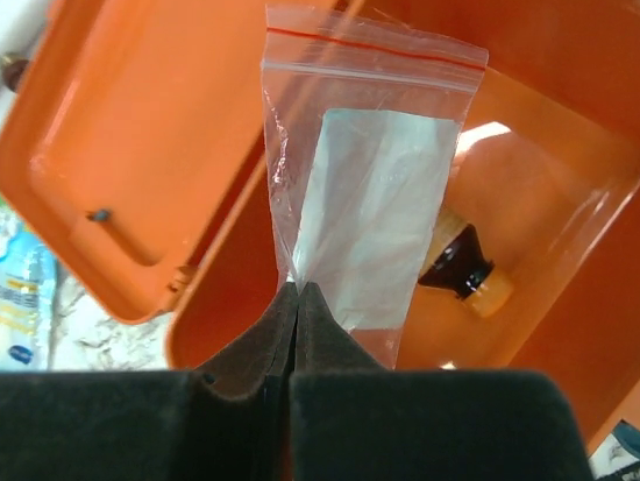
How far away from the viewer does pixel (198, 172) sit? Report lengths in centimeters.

about 21.5 centimeters

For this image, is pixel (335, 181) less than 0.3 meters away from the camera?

yes

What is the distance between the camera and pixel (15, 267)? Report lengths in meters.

about 0.354 meters

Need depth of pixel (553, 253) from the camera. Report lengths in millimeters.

about 265 millimeters

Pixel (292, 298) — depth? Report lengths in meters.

about 0.127 meters

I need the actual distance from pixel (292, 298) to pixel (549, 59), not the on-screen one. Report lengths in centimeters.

about 18.8 centimeters

